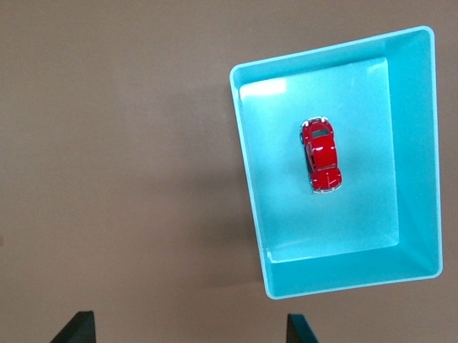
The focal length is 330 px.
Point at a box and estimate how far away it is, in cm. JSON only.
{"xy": [420, 168], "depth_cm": 44.3}
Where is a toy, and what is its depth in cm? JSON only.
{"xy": [320, 155], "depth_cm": 47.3}
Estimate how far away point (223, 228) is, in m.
0.549
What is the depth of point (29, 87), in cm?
51.6
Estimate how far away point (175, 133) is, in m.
0.518
